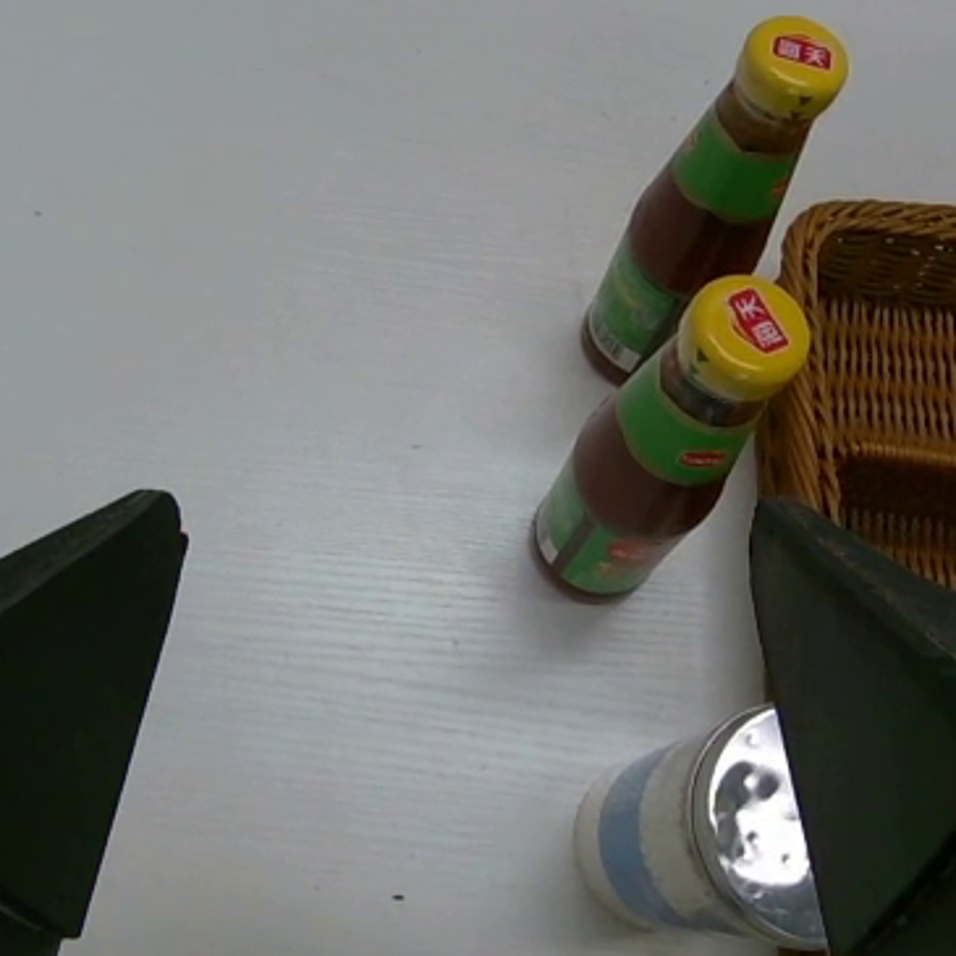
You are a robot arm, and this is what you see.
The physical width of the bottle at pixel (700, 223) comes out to 0.044 m.
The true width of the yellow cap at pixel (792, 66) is 0.032 m.
